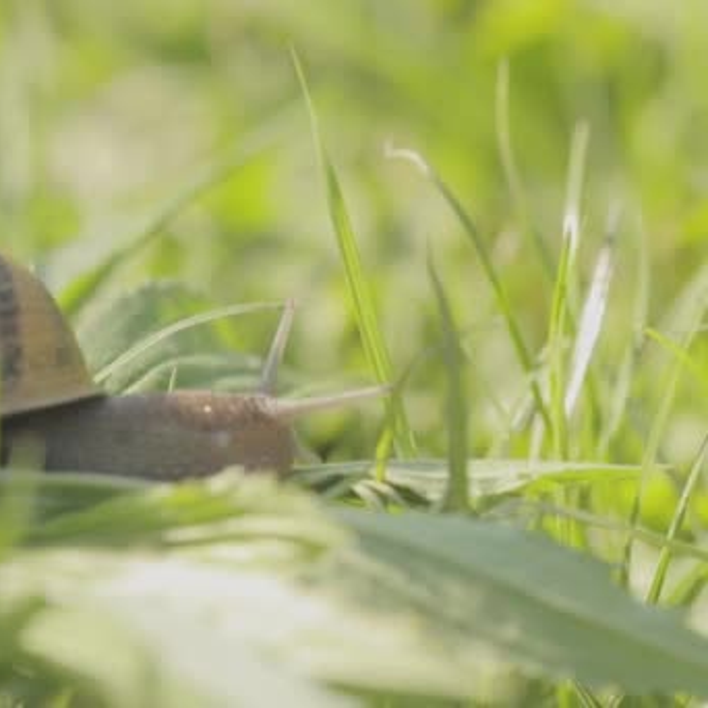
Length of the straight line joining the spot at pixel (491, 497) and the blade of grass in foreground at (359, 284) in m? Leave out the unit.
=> 0.026
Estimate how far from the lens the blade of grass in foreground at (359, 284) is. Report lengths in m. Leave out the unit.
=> 0.238
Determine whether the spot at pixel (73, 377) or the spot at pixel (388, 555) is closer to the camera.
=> spot at pixel (388, 555)
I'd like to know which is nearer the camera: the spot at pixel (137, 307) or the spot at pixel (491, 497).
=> spot at pixel (491, 497)
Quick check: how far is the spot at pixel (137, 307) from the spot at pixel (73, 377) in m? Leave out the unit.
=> 0.028
